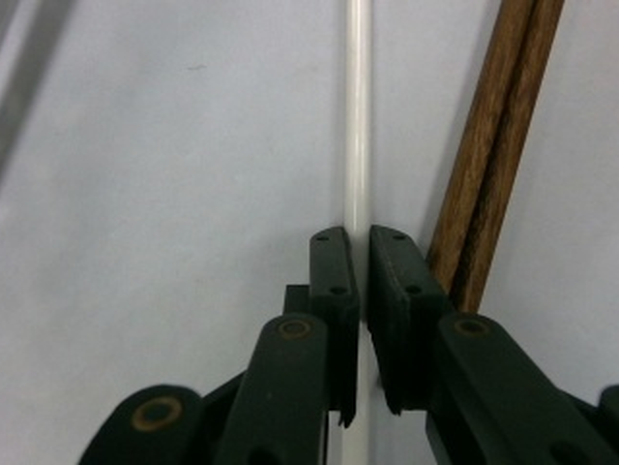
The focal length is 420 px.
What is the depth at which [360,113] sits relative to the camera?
0.337ft

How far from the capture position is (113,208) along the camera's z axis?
0.108 metres

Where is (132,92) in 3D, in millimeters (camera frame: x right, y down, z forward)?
(-43, -34, 104)

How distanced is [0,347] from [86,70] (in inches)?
3.00

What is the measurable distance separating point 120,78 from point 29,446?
103 mm

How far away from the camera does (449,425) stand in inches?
2.54

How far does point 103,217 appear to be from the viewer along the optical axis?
10.8 cm

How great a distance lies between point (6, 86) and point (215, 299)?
2.86 inches

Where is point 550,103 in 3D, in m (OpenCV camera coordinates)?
(0.060, -0.032, 0.102)

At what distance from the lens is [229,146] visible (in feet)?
0.345

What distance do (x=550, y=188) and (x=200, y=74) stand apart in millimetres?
92

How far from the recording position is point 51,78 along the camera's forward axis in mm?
104

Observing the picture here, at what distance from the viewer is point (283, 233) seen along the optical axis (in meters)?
0.108

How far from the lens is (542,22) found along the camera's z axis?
9.6 centimetres

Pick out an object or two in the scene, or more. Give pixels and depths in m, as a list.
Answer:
- white table (153,194): 0.107 m
- white chopstick (354,117): 0.103 m
